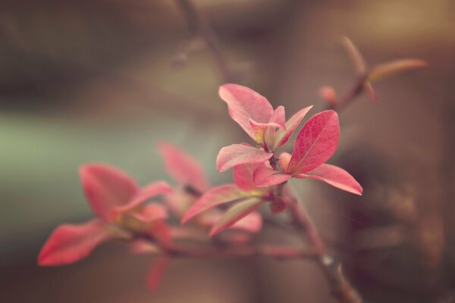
(1) length the pink leaf at 72,242 please
Answer in cm. Roughly is fine. Write numbers in words.
Solution: Two centimetres.
(2) Can you measure the curled leaf at 214,199 to the pink leaf at 72,242? Answer in cm. Roughly is fine. Write numbers in words.
Solution: Five centimetres.
(3) Depth estimate for the out-of-focus branch at 239,251, please. Answer in cm. Roughly is fine. Write numbers in words.
Solution: Twenty centimetres.
(4) will need to grip the pink leaf at 72,242, how wide is it
Answer in cm. Roughly is fine. Write numbers in words.
Solution: One centimetre.
(5) Tell me which of the pink leaf at 72,242 and the curled leaf at 214,199 is more distant from the lens.
Solution: The pink leaf.
